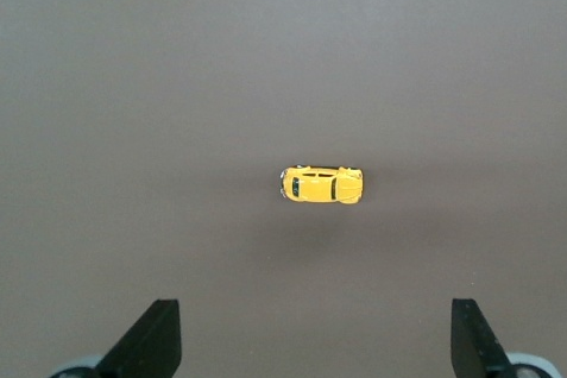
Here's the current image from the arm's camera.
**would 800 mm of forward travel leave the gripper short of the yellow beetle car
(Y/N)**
N

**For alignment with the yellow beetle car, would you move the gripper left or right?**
left

